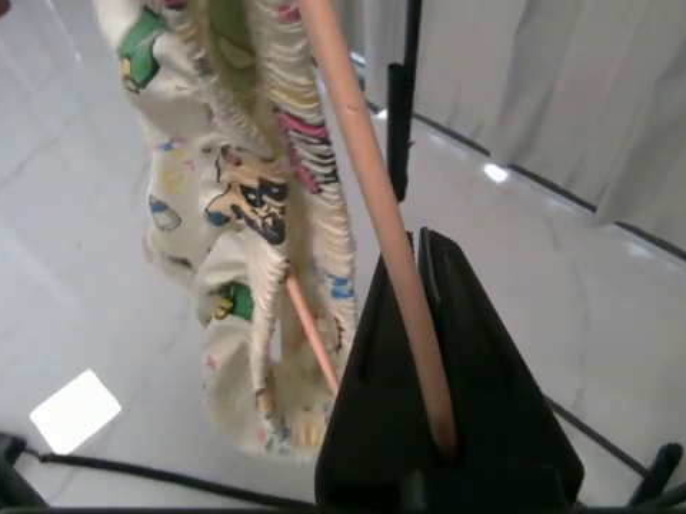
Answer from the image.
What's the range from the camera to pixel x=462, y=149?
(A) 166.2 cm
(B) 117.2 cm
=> (A) 166.2 cm
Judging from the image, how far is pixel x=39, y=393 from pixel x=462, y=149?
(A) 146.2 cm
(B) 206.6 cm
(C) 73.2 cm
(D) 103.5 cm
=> (A) 146.2 cm
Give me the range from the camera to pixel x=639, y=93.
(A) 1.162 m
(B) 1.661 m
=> (A) 1.162 m
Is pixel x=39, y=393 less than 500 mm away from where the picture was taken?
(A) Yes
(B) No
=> (B) No
